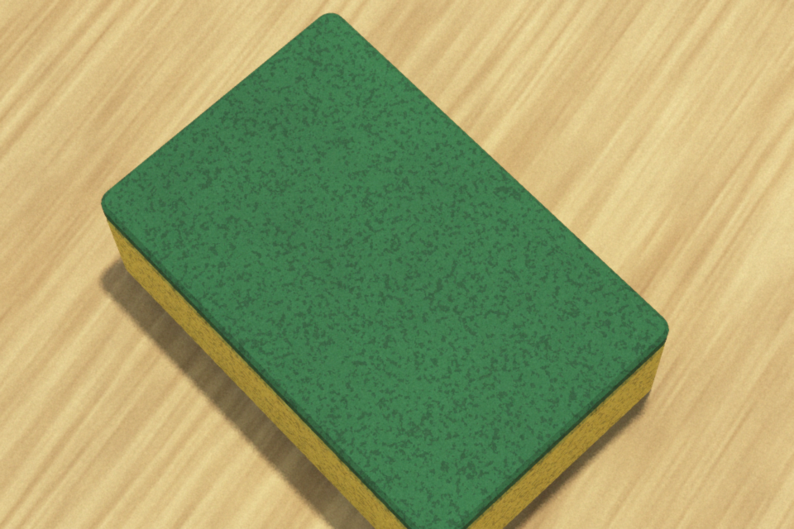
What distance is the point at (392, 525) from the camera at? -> roughly 0.425 m
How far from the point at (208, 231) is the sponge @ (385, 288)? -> roughly 0.041 m
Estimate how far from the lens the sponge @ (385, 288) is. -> roughly 0.429 m
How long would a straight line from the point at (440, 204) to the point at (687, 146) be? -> roughly 0.079 m
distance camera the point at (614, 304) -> roughly 0.427 m
